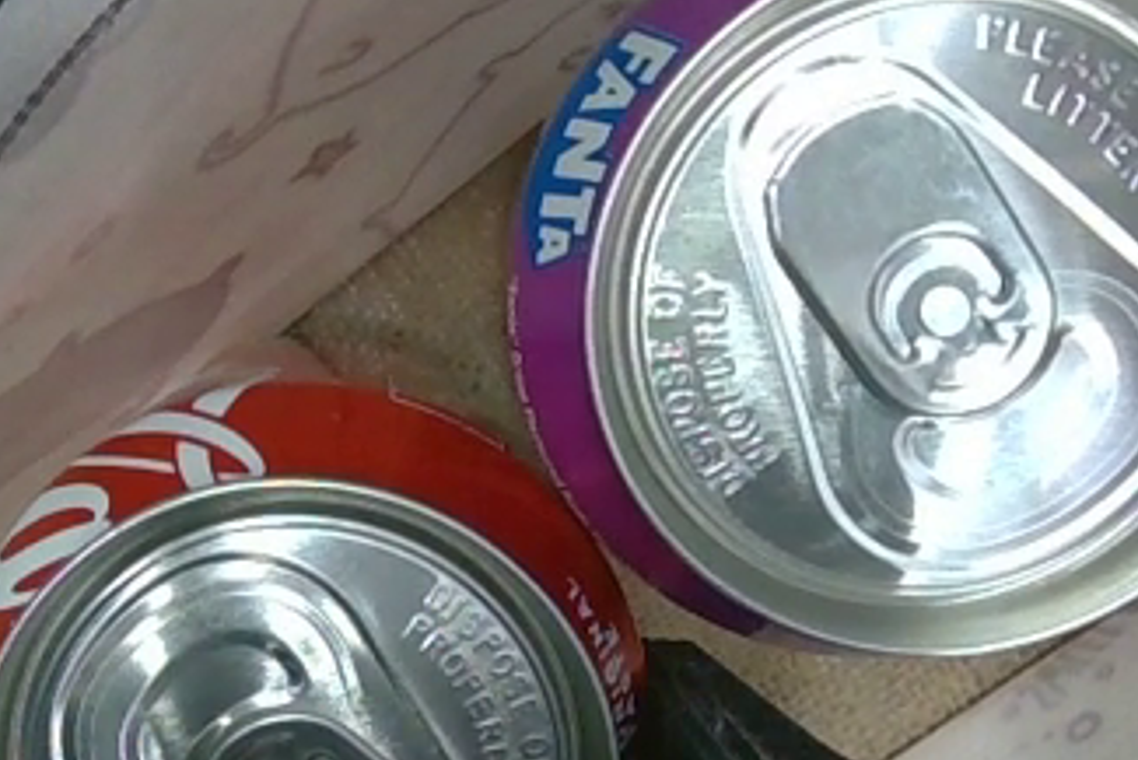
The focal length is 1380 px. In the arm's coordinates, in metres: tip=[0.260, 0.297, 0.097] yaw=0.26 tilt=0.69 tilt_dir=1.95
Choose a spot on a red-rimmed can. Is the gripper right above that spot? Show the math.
Red-rimmed can: pixel (299, 646)
Going straight down, the gripper lands at: (318, 662)
Gap right in the image ≈ 0.003 m
Gap up in the image ≈ 0.013 m
Image right, in the arm's axes = (cos(yaw), sin(yaw)) = (cos(0.26), sin(0.26)) = (0.966, 0.257)
Image up, in the arm's axes = (-sin(yaw), cos(yaw)) = (-0.257, 0.966)
Move = gap right × image right + gap up × image up = 0.003 × (0.966, 0.257) + 0.013 × (-0.257, 0.966) = (0.000, 0.013) m
Goal = tip + move = (0.260, 0.297) + (0.000, 0.013) = (0.260, 0.310) m
Length of the move = √(0.000² + 0.013²) = 0.013 m
Lined up (within 0.02 m)? 0.013 < 0.02, so yes
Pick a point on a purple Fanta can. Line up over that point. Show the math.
Purple Fanta can: pixel (922, 257)
Going straight down, the gripper lands at: (318, 662)
Gap right in the image ≈ 0.050 m
Gap up in the image ≈ 0.045 m
Image right, in the arm's axes = (cos(yaw), sin(yaw)) = (cos(0.26), sin(0.26)) = (0.966, 0.257)
Image up, in the arm's axes = (-sin(yaw), cos(yaw)) = (-0.257, 0.966)
Move = gap right × image right + gap up × image up = 0.050 × (0.966, 0.257) + 0.045 × (-0.257, 0.966) = (0.037, 0.056) m
Goal = tip + move = (0.260, 0.297) + (0.037, 0.056) = (0.297, 0.353) m
Length of the move = √(0.037² + 0.056²) = 0.067 m
Lined up before moving (within 0.02 m)? 0.067 ≥ 0.02, so no
